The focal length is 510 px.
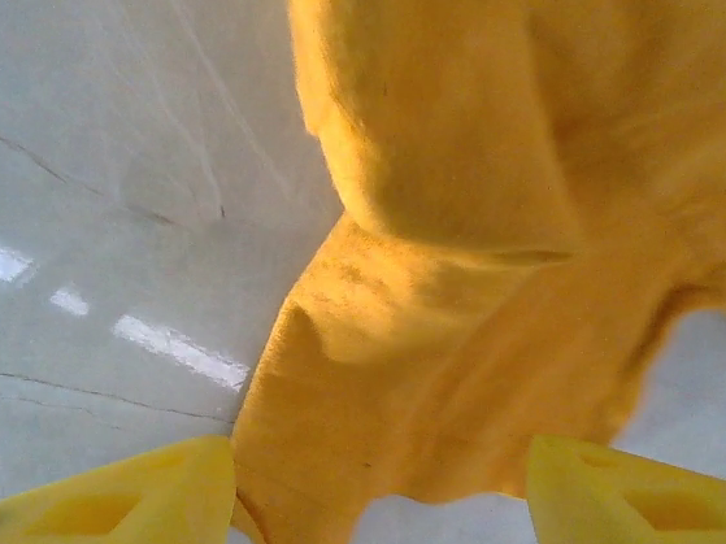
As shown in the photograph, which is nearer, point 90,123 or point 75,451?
point 90,123

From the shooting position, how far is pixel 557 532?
0.260ft

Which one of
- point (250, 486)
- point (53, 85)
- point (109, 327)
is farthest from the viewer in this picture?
point (250, 486)

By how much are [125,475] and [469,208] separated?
7.7 centimetres

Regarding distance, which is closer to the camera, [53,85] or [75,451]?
[53,85]

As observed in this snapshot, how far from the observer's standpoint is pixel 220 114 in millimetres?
109

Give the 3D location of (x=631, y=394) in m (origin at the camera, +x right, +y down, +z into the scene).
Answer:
(0.087, 0.039, 0.161)

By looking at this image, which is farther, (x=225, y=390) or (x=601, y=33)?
(x=225, y=390)

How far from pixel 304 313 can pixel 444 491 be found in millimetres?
79

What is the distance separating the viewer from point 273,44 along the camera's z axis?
0.346 feet

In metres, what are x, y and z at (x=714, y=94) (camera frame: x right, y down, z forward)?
(0.089, -0.045, 0.125)

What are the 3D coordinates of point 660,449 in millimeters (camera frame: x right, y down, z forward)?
(108, 65, 182)

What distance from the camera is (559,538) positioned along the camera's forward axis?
7.9 centimetres

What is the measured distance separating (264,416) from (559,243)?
0.281 feet

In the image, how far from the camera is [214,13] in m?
0.101

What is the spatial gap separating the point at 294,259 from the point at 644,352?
4.47 inches

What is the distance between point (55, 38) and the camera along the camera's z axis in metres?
0.097

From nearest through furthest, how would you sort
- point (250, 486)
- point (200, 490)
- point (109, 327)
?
point (200, 490), point (109, 327), point (250, 486)

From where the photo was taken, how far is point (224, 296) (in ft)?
0.409

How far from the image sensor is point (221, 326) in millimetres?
127

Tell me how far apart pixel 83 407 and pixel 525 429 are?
12.5 centimetres

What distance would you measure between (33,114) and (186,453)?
0.241ft

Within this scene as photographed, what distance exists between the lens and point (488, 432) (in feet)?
0.506
